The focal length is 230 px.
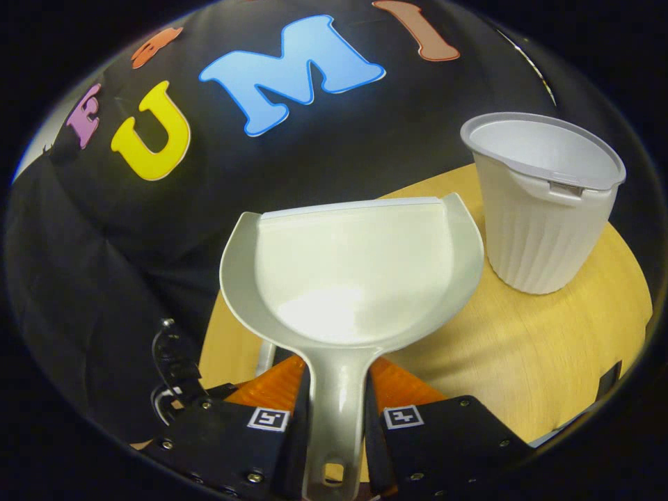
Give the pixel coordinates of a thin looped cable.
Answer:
[168, 368]

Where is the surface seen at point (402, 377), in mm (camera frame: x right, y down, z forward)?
(38, 79, 100)

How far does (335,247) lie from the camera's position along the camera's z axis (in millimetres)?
179

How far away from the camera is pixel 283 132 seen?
18.29 inches

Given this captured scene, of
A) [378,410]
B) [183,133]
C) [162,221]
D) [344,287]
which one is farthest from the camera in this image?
[162,221]

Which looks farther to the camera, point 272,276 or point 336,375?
point 272,276

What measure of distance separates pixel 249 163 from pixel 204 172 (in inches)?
5.44

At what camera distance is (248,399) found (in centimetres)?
7.9

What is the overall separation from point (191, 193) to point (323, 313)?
0.608 meters

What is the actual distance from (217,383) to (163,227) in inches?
22.55

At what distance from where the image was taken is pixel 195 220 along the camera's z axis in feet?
1.972

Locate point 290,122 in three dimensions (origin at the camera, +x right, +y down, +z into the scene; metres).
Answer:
(-0.104, -0.350, 0.447)

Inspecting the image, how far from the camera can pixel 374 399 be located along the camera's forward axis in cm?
8.3

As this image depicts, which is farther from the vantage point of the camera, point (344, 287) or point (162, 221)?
point (162, 221)

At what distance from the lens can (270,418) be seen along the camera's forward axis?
0.061 m

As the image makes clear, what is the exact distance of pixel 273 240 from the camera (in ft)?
0.615

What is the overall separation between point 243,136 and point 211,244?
1.365 ft

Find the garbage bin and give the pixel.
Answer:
(543, 208)

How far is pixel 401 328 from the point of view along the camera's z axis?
151mm
